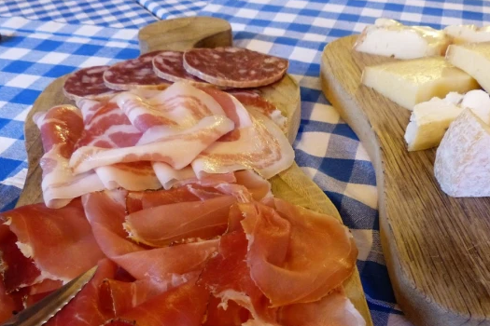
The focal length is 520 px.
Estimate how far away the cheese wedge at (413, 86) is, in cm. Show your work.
Edges: (366, 86), (468, 75)
Real size ≈ 7.2 cm
Size in pixels = sqrt((468 - 366)^2 + (86 - 75)^2) = 103 px
Distance from the camera = focal length * real size / size in pixels = 520 * 7.2 / 103 = 36.3 cm
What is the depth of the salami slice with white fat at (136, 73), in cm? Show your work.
Edges: (108, 87), (170, 82)
Real size ≈ 4.6 cm
Size in pixels = sqrt((170 - 108)^2 + (87 - 82)^2) = 62 px
Distance from the camera = focal length * real size / size in pixels = 520 * 4.6 / 62 = 38.6 cm
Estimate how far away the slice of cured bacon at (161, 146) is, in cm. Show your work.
Edges: (72, 171), (234, 128)
Real size ≈ 9.6 cm
Size in pixels = sqrt((234 - 72)^2 + (171 - 128)^2) = 168 px
Distance from the camera = focal length * real size / size in pixels = 520 * 9.6 / 168 = 29.7 cm
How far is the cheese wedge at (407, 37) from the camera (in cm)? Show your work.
Edges: (361, 33), (446, 47)
Real size ≈ 6.8 cm
Size in pixels = sqrt((446 - 361)^2 + (47 - 33)^2) = 86 px
Distance from the camera = focal length * real size / size in pixels = 520 * 6.8 / 86 = 41.1 cm
